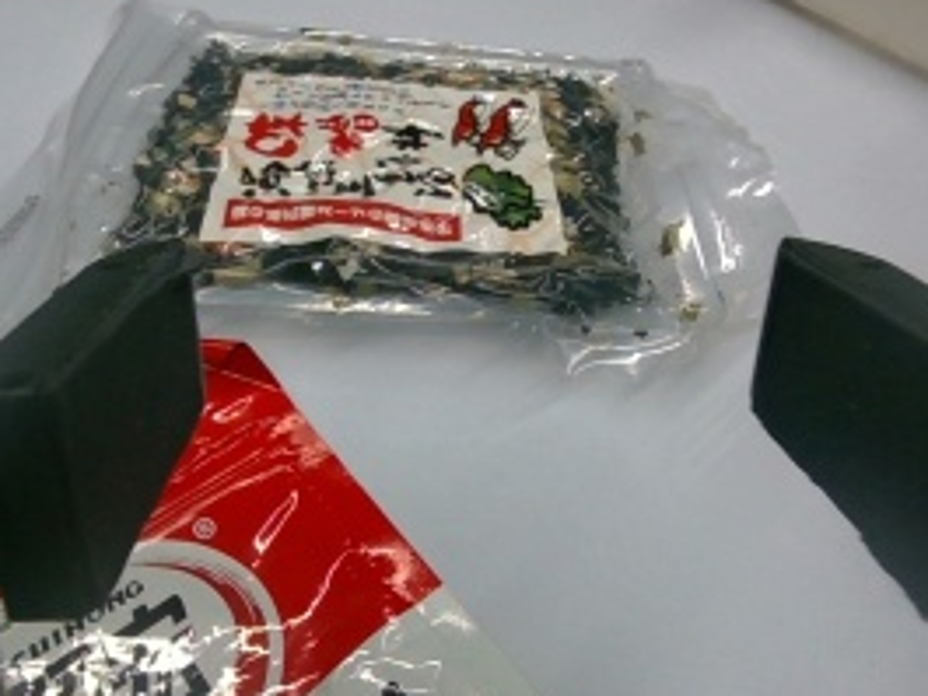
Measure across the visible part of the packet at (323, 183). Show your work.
Actual size ~ 27.6 cm
Opposite edges: (31, 162), (789, 218)
Size in the image = sqrt((789 - 31)**2 + (218 - 162)**2) = 760 px
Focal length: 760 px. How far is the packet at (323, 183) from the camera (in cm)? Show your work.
Depth = focal length * actual size / size in the image = 760 * 27.6 / 760 = 27.6 cm
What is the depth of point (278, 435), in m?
0.21
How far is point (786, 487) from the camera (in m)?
0.22
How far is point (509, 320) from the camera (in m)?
0.23
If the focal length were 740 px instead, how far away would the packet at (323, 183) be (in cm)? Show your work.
Depth = focal length * actual size / size in the image = 740 * 27.6 / 760 = 26.9 cm
